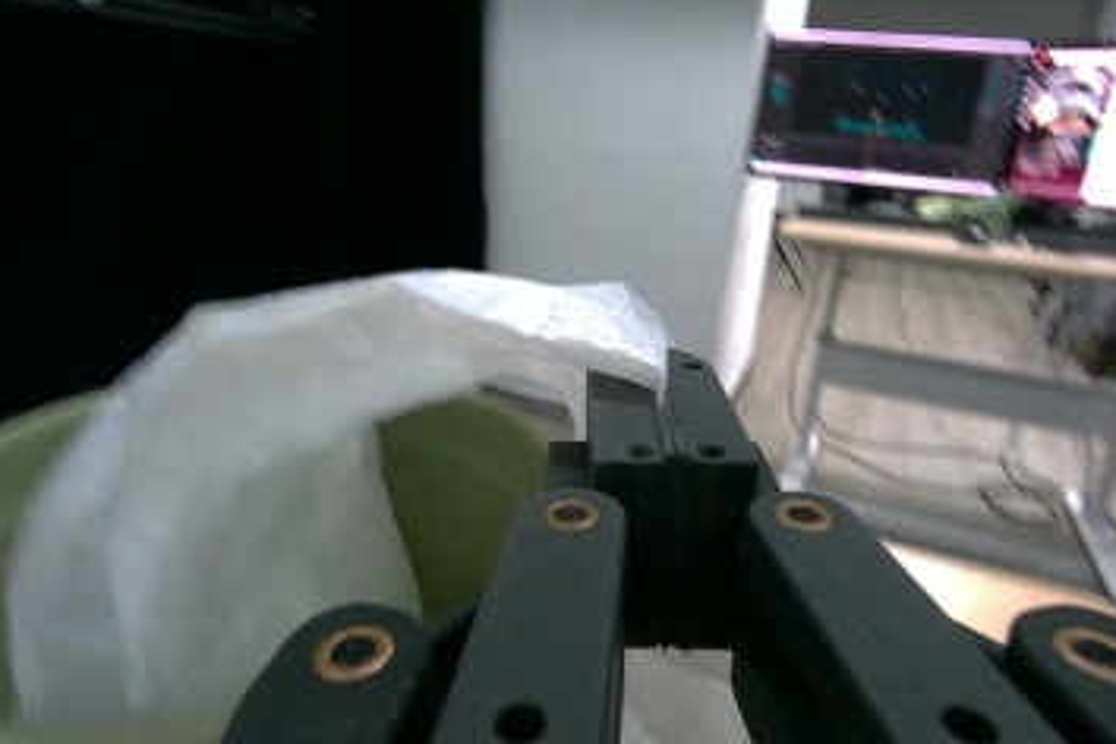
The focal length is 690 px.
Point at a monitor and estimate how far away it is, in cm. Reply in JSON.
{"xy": [884, 105], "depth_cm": 166.2}
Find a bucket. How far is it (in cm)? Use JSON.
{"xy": [461, 449], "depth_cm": 31.0}
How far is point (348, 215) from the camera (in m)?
1.61
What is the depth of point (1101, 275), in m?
1.27
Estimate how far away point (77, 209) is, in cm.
114.4
